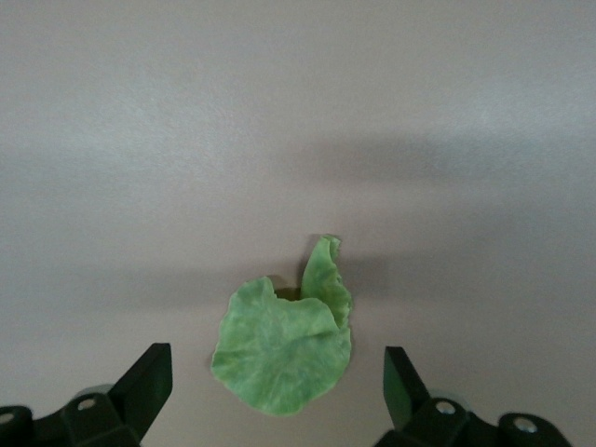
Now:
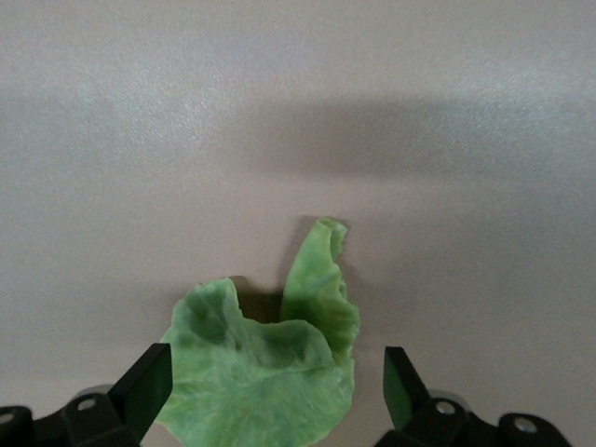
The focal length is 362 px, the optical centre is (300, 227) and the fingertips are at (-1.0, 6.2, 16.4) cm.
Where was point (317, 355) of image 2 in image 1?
[325, 322]
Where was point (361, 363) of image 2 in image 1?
[355, 330]
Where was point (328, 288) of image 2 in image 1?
[330, 278]
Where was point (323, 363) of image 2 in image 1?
[329, 328]
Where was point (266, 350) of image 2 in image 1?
[292, 322]
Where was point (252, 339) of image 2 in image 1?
[283, 315]
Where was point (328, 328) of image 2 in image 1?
[331, 304]
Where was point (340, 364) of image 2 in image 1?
[341, 331]
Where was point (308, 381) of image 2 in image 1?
[320, 344]
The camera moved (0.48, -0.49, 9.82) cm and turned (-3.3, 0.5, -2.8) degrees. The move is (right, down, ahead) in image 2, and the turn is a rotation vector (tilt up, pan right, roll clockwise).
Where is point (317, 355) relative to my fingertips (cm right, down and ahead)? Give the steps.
Match in image 1: (325, 322)
Lens distortion: small
Corrected for the turn = (325, 322) rotated by (3.3, -0.5, 2.8) degrees = (317, 301)
Shift in y = 301 - 355 = -54 px
Pixels from centre = 301 - 227 = 74 px
Depth = (focal length · move down - pixels from centre · move ahead) / shift = (362 · (-0.49) - 74 · 9.82) / (-54) = (-177.38 - 726.68) / (-54) = -904.06 / (-54) = 16.7 cm
Right of the camera = (x - centre x) · depth / focal length = (317 - 300) · 16.7 / 362 = 0.8 cm
Down from the camera = (y - centre y) · depth / focal length = (355 - 227) · 16.7 / 362 = 5.9 cm
From the fingertips = (right, down, depth) - fingertips = (0.8, 5.9, 16.7) - (-1.0, 6.2, 16.4) = (1.8, -0.3, 0.3) cm
Would the fingertips close on that exact spot? yes
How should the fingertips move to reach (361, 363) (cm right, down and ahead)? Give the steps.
Match in image 1: (355, 330)
Lens distortion: small
Corrected for the turn = (355, 330) rotated by (3.3, -0.5, 2.8) degrees = (346, 310)
Shift in y = 310 - 363 = -53 px
Pixels from centre = 310 - 227 = 83 px
Depth = (focal length · move down - pixels from centre · move ahead) / shift = (362 · (-0.49) - 83 · 9.82) / (-53) = (-177.38 - 815.06) / (-53) = -992.44 / (-53) = 18.7 cm
Right of the camera = (x - centre x) · depth / focal length = (361 - 300) · 18.7 / 362 = 3.2 cm
Down from the camera = (y - centre y) · depth / focal length = (363 - 227) · 18.7 / 362 = 7.0 cm
From the fingertips = (right, down, depth) - fingertips = (3.2, 7.0, 18.7) - (-1.0, 6.2, 16.4) = (4.2, 0.8, 2.3) cm
Would the fingertips close on that exact spot? no
